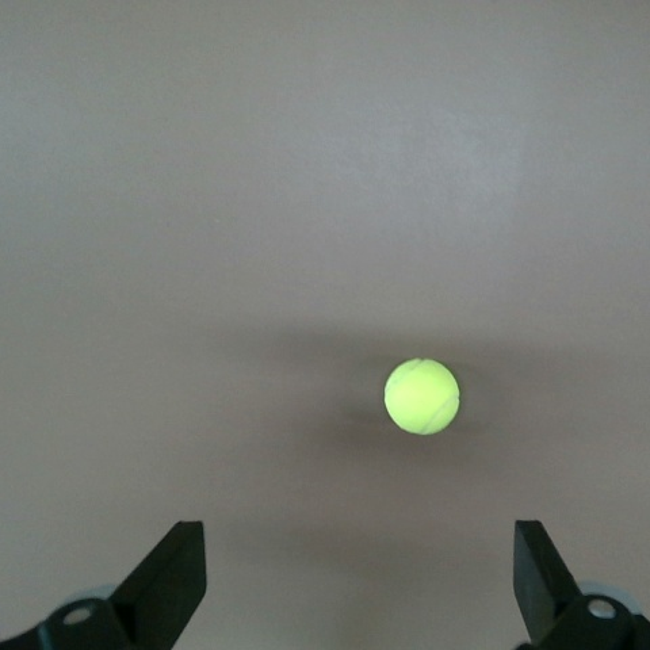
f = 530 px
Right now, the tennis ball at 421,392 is 11 in from the gripper tips.
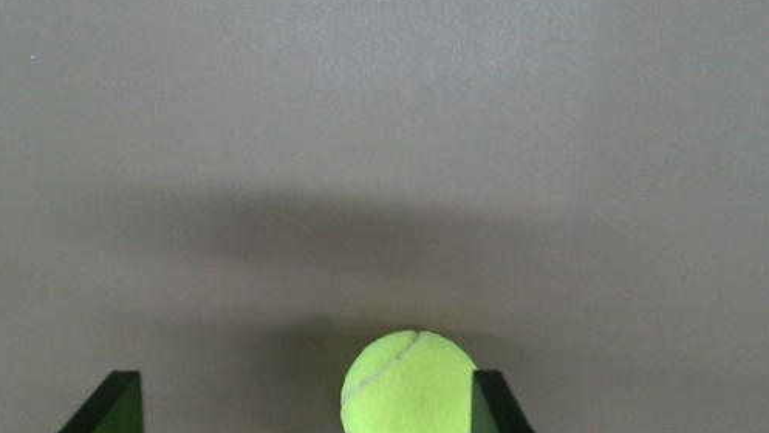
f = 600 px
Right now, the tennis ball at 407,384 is 4 in from the gripper tips.
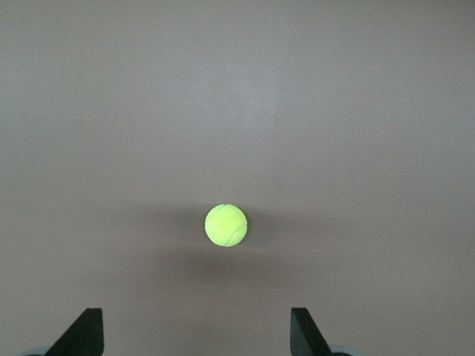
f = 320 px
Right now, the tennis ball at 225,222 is 12 in from the gripper tips.
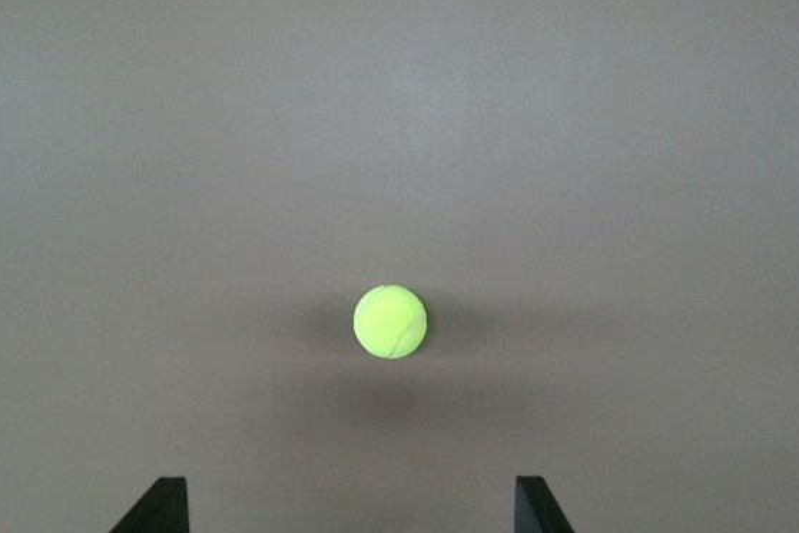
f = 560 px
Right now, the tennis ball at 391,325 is 13 in from the gripper tips.
